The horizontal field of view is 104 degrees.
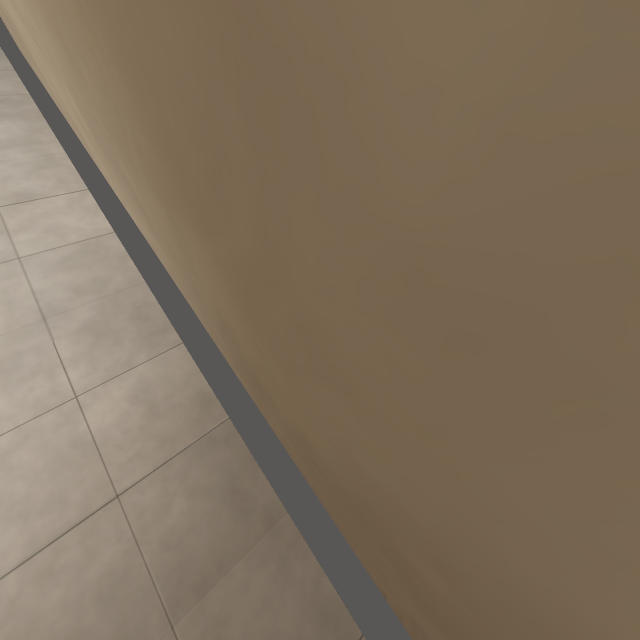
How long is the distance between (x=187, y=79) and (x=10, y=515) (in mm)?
1268

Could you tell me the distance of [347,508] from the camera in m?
0.56

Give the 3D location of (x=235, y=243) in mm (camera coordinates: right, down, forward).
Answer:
(-101, -91, 296)

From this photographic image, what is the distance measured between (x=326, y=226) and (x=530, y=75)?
104mm

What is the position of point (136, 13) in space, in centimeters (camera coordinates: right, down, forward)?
(-15.7, -26.2, 21.2)

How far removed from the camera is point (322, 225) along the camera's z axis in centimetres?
15.7

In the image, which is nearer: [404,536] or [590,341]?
[590,341]

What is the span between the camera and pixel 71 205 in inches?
54.24

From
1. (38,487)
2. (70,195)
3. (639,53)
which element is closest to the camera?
(639,53)

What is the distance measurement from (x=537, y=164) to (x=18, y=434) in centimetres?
141.0

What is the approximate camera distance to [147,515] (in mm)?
809

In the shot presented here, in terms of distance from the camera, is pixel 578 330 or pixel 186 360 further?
pixel 186 360

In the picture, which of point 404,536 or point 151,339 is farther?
point 151,339

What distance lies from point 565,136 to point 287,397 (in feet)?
1.59

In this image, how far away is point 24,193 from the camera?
135.7 cm

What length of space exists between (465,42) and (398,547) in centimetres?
54.0

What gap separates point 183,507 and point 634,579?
3.524 ft

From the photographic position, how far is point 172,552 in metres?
0.78

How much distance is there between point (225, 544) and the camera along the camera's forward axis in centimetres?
81.0

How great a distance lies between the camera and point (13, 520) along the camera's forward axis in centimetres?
74.7

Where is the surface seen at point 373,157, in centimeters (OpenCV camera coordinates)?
(2.3, -7.1, 10.9)

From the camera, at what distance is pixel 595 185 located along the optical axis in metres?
0.07

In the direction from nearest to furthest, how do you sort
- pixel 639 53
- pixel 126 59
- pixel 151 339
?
pixel 639 53, pixel 126 59, pixel 151 339
